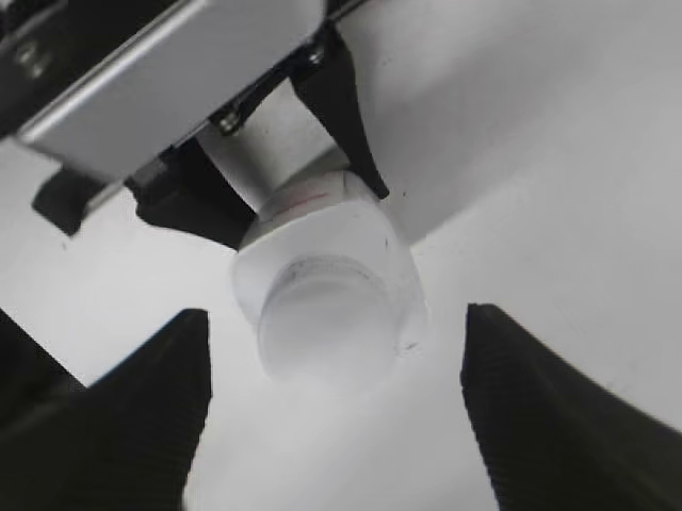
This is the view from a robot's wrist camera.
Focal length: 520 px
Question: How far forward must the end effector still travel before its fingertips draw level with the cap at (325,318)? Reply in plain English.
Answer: Along the gripper's pointing direction, the cap at (325,318) lies ahead of the fingertips by 1.1 inches.

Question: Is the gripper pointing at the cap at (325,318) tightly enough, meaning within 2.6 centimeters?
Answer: yes

